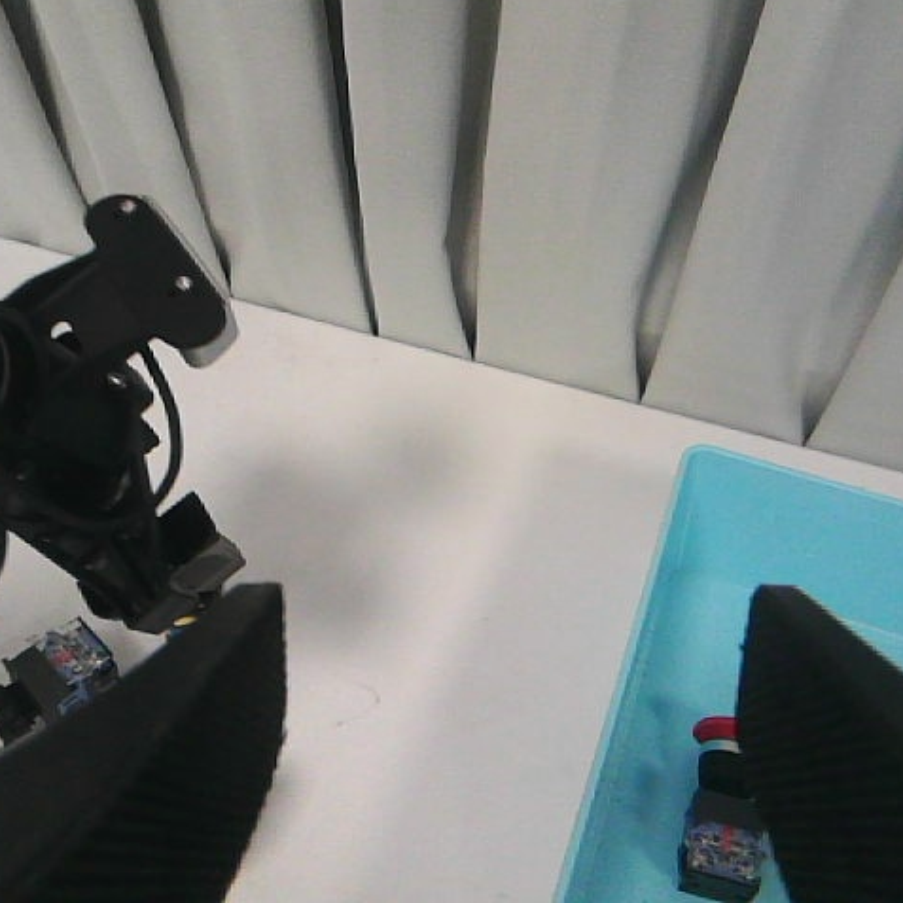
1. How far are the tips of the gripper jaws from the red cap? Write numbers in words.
three hundred seventy millimetres
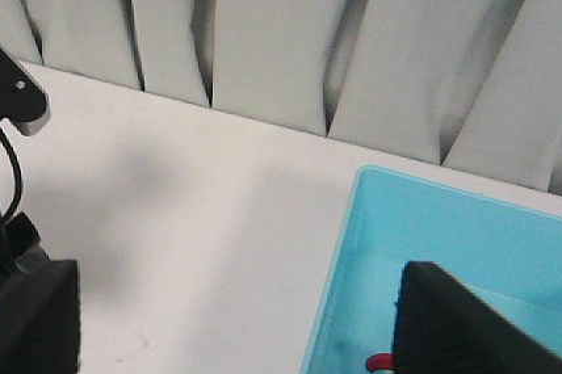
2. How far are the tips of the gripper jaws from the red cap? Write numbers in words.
three hundred seventy-four millimetres
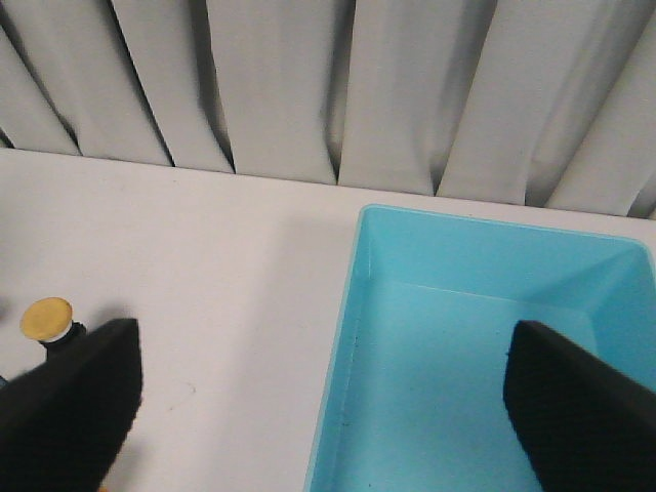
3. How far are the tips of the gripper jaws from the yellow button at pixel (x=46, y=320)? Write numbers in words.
three hundred fifty-four millimetres
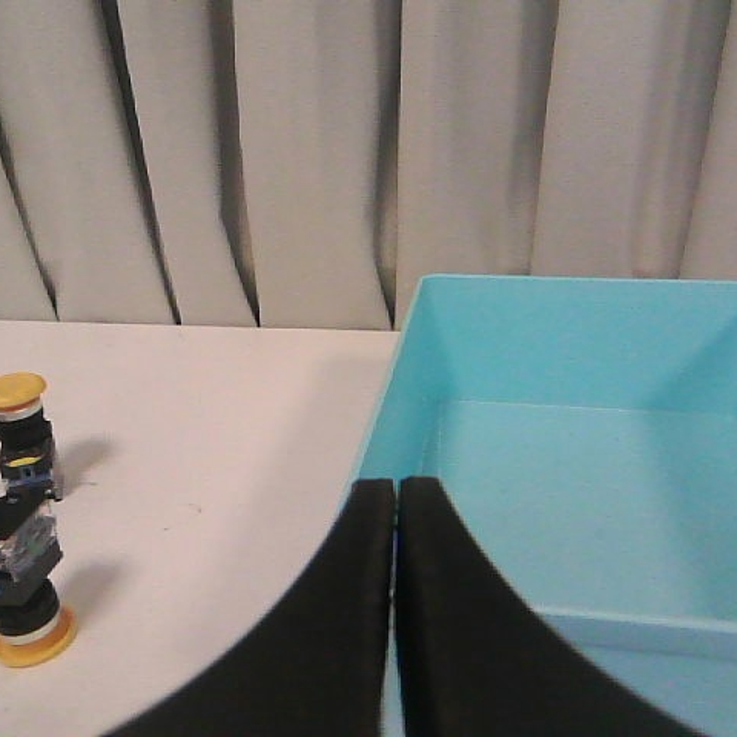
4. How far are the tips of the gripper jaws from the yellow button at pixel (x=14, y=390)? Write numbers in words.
three hundred ninety-seven millimetres
